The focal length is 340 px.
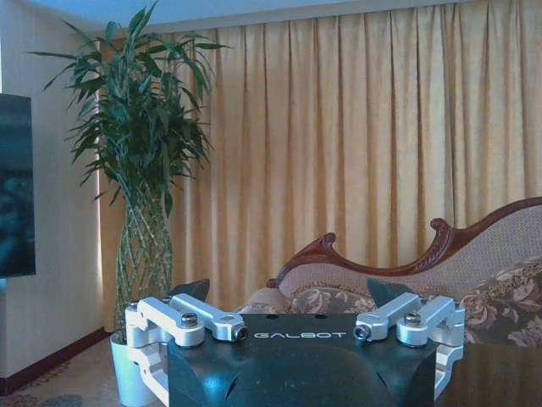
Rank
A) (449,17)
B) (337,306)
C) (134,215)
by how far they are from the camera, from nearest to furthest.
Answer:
1. (337,306)
2. (134,215)
3. (449,17)

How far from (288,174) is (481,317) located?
4.589 ft

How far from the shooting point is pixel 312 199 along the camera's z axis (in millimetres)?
2286

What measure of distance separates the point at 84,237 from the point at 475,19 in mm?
3026

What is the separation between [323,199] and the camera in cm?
227.5

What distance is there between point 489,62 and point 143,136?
7.069 ft

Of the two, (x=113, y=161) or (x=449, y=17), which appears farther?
(x=449, y=17)

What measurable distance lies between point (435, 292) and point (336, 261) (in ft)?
1.58

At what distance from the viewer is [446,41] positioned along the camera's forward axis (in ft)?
6.96

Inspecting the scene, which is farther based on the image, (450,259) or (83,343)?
(83,343)

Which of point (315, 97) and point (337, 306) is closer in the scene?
point (337, 306)

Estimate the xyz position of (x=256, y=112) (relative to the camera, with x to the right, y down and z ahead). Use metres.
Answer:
(-0.110, -0.670, 2.354)

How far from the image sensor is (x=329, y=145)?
7.418 feet

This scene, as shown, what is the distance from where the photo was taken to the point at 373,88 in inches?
86.81

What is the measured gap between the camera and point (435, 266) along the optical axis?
65.37 inches

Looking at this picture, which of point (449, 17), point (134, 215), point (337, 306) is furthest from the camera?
point (449, 17)

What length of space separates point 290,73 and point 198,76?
671 mm

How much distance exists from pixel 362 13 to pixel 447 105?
83.1 cm

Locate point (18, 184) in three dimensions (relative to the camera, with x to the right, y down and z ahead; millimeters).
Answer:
(-1298, -117, 1695)

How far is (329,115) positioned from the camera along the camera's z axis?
2260 mm

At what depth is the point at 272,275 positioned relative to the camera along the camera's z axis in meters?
2.35

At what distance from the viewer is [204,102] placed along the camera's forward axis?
7.915ft

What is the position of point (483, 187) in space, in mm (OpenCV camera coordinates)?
(1363, -126, 2134)
